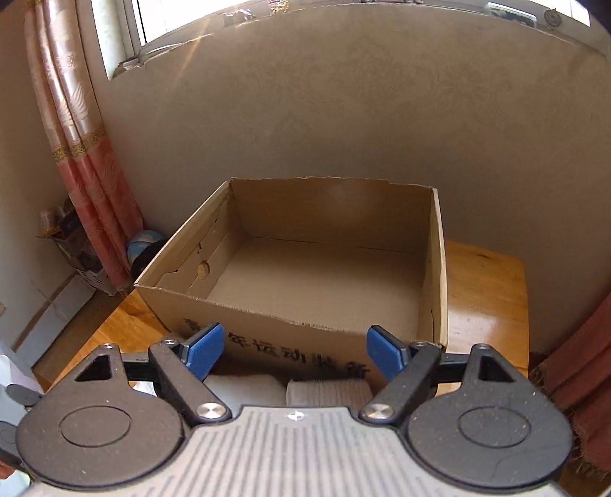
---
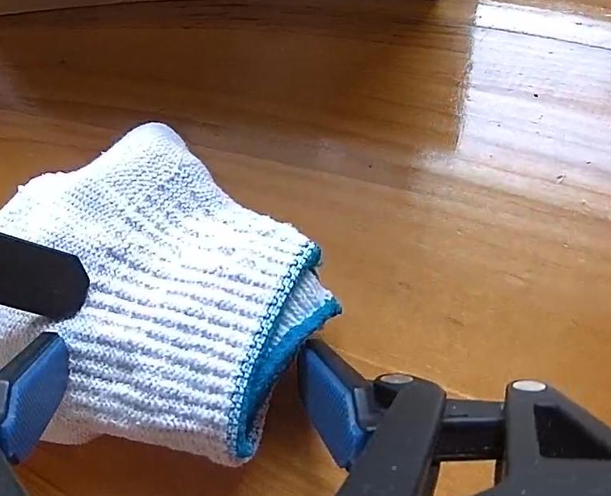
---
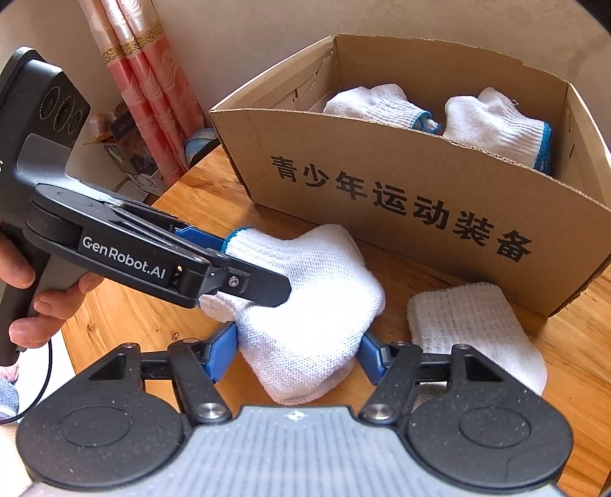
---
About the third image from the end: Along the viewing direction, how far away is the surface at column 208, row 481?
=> 1.3 inches.
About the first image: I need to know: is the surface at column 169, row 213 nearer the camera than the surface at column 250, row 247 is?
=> No.
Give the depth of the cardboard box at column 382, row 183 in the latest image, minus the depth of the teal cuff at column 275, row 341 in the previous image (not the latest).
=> 1.1 inches.
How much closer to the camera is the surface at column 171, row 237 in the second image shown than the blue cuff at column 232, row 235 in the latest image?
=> 1.5 inches.
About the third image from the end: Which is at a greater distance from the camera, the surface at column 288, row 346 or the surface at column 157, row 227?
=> The surface at column 157, row 227.
